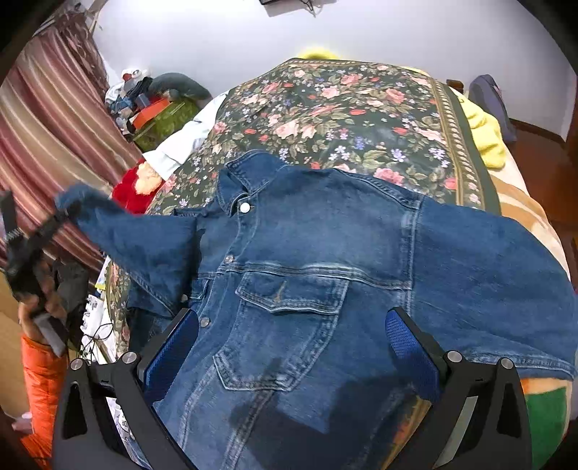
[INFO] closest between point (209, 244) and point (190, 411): point (190, 411)
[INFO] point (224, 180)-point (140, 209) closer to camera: point (224, 180)
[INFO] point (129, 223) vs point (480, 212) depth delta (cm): 9.0
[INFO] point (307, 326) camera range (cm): 20.6
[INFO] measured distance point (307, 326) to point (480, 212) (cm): 23.1
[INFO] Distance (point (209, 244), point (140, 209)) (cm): 38.4
